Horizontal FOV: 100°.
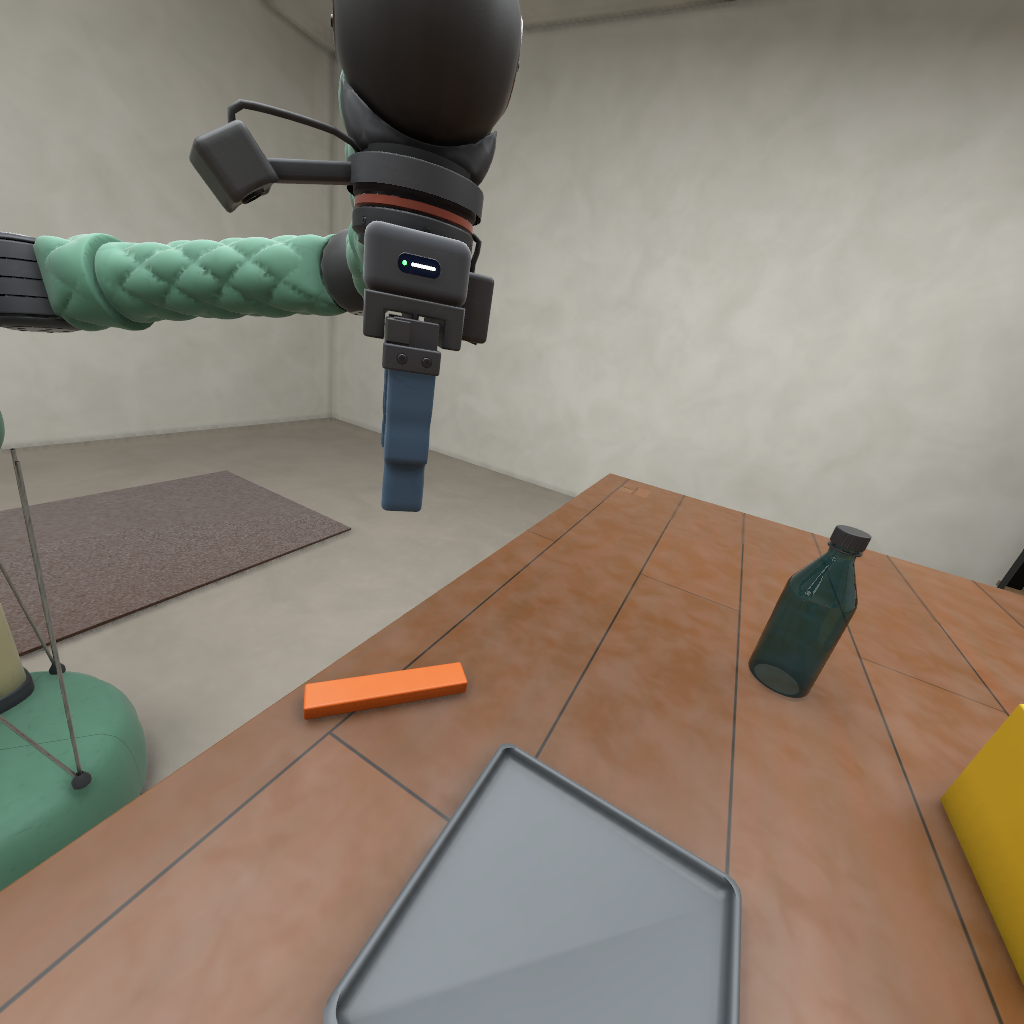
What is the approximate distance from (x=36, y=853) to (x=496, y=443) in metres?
3.309

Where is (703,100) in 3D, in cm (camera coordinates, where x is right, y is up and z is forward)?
(111.8, 240.2, 249.0)

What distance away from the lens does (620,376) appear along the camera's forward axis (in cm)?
312.0

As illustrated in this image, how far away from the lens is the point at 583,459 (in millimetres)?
3424

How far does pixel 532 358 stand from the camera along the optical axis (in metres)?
3.400

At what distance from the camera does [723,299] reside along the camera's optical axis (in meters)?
2.702

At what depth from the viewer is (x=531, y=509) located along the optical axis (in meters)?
3.141

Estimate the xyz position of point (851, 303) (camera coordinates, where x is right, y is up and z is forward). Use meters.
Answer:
(1.928, 1.184, 2.423)

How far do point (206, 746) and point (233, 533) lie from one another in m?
1.243

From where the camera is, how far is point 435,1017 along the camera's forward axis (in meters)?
0.196

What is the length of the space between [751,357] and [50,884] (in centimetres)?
327.1

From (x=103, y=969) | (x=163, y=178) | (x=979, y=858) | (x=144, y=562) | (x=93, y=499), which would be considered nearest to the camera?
(x=103, y=969)

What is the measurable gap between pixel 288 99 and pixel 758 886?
499.9 centimetres

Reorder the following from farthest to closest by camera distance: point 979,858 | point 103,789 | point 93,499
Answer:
point 93,499
point 103,789
point 979,858

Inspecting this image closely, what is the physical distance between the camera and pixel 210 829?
25.3cm

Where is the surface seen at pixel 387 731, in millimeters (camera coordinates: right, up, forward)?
(-97, -170, 331)

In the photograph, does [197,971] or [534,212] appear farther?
[534,212]

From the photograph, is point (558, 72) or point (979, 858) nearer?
point (979, 858)

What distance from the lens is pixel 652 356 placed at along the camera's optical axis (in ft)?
9.789

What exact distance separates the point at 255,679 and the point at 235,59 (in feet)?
13.700

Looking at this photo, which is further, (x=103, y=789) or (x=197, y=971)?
(x=103, y=789)

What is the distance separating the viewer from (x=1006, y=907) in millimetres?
273

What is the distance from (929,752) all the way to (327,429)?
4500mm
